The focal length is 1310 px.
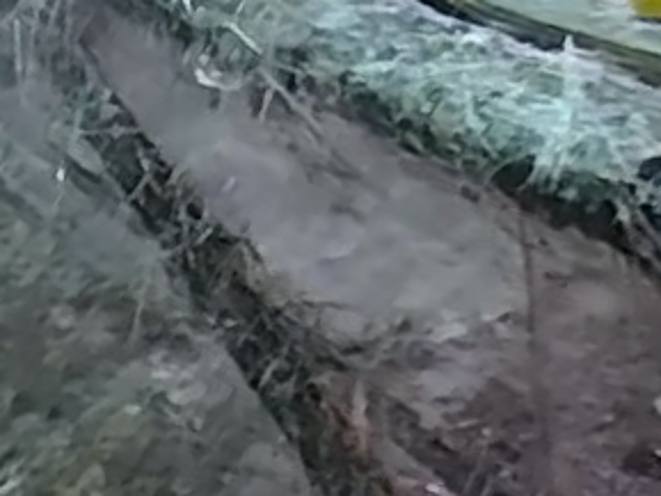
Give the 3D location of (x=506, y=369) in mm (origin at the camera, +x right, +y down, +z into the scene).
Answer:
(197, 136, 1461)

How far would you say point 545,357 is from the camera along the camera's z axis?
149.9 centimetres

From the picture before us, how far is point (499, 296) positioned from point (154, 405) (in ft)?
1.428

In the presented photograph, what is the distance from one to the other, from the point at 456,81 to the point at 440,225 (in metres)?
1.323

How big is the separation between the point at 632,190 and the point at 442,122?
7.5 centimetres

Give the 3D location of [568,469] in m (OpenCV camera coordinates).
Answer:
(0.242, 0.226, 1.324)

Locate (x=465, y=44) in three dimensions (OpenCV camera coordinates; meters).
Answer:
(0.040, -0.060, 0.385)

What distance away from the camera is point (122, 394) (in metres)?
1.540

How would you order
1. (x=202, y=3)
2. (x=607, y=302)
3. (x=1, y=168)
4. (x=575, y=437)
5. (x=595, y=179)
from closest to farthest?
1. (x=595, y=179)
2. (x=202, y=3)
3. (x=575, y=437)
4. (x=607, y=302)
5. (x=1, y=168)

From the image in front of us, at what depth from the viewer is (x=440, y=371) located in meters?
1.485

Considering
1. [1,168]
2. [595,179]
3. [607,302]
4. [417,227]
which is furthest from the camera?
[1,168]

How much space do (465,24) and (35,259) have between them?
1.501 metres

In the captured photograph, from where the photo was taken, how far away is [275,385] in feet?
1.600

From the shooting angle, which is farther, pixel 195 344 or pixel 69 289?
pixel 69 289

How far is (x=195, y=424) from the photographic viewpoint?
147.1 cm

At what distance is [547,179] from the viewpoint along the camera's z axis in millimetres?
330

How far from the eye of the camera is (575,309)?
1566 millimetres

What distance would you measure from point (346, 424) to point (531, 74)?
0.166 metres

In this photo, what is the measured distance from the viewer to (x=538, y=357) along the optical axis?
4.860 feet

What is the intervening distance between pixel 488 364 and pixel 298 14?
109.3 centimetres

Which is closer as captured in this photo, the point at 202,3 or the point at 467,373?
the point at 202,3

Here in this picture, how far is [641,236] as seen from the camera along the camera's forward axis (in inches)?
11.73

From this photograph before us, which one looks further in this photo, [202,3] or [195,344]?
[195,344]
